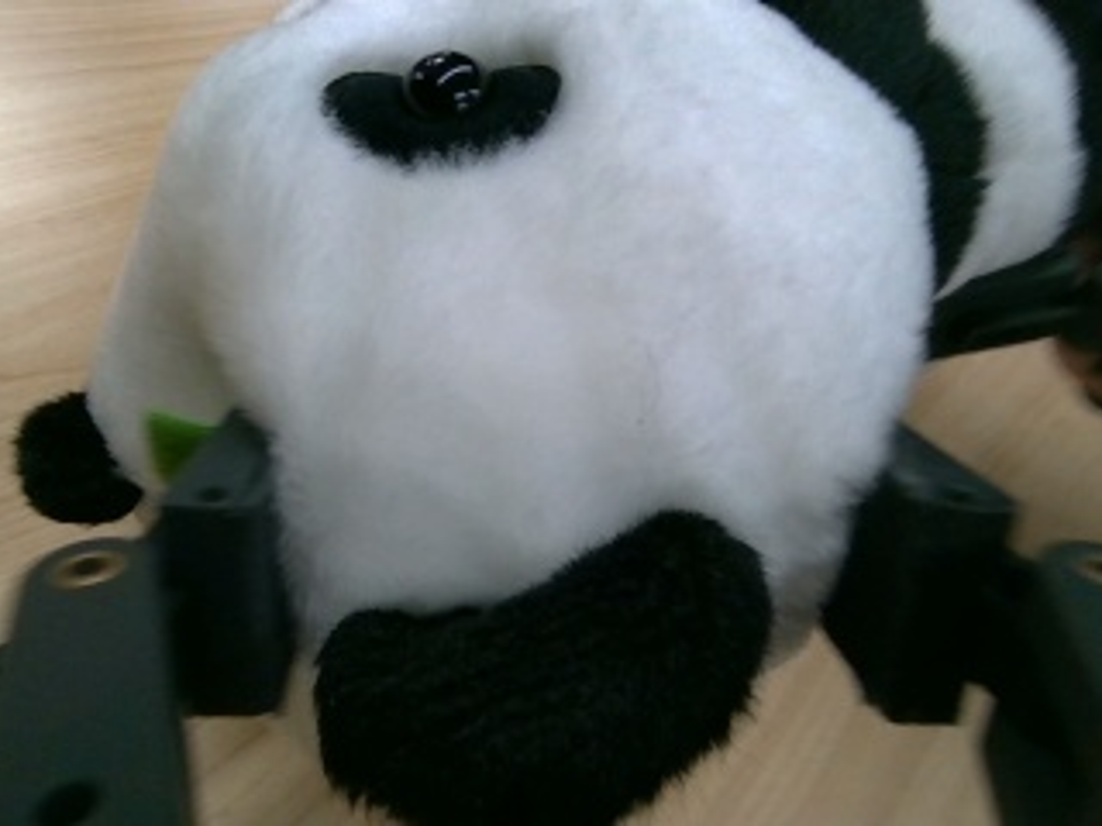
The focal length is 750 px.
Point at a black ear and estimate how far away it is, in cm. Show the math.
Pixel: (549, 679)
Opposite edges: (325, 770), (771, 625)
Size in pixels = √((771 - 325)² + (770 - 625)²) = 469 px
Real size ≈ 4.2 cm
Depth = focal length × real size / size in pixels = 750 × 4.2 / 469 = 6.7 cm
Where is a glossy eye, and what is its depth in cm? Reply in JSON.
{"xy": [445, 80], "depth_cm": 9.0}
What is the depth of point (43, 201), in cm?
22.9
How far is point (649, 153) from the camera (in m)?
0.079
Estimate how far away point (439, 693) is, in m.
0.064
